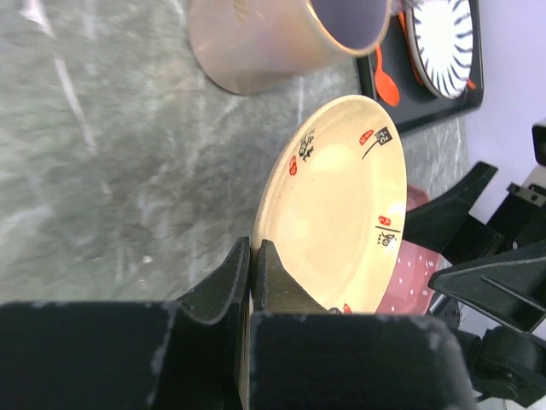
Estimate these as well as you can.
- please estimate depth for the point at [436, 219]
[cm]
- around 32.2 centimetres
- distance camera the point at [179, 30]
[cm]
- around 24.1 centimetres
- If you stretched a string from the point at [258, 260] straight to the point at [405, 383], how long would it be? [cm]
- around 8.7 centimetres
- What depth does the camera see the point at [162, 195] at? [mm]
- around 239 millimetres
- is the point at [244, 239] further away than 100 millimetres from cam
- yes
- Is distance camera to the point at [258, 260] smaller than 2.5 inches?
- no
